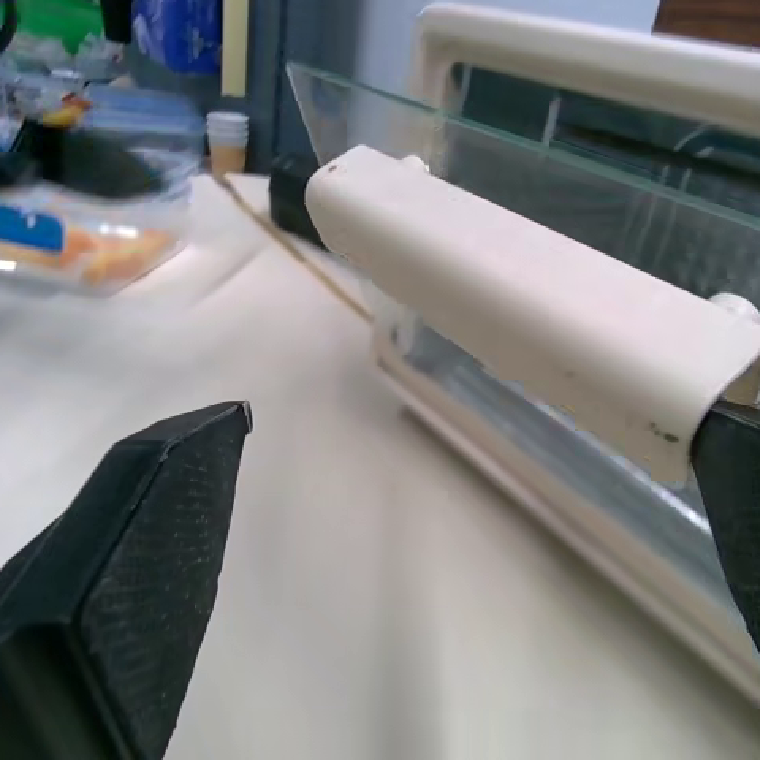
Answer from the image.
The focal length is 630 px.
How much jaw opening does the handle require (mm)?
30

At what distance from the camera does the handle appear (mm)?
111

